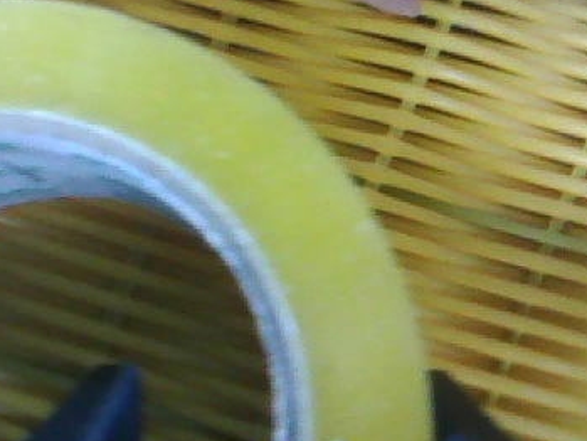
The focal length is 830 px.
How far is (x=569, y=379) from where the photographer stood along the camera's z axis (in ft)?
0.50

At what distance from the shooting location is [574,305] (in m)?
0.15

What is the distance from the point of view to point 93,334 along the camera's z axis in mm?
154

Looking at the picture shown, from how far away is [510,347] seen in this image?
0.500 ft

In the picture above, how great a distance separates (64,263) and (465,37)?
0.09 metres

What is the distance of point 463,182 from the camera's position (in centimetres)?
15.7

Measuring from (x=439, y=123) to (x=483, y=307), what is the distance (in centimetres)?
3.5

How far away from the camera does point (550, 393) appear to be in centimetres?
15.1

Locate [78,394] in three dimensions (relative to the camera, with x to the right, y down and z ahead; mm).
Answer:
(-28, 22, 106)

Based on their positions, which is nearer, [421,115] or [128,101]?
[128,101]

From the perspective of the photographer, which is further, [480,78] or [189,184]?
[480,78]

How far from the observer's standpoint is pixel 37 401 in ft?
0.50

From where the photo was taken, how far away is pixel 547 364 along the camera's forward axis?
0.499ft

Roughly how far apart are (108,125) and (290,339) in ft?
0.10

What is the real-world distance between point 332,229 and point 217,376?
6.8 cm

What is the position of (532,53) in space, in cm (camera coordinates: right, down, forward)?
(4.5, -3.2, 16.0)

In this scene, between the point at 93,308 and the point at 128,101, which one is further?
the point at 93,308

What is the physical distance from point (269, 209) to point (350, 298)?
0.01 metres

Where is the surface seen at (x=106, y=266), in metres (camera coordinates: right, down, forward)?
(-0.035, 0.009, 0.156)

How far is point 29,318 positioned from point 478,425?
0.305 ft

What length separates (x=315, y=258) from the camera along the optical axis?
0.09 m
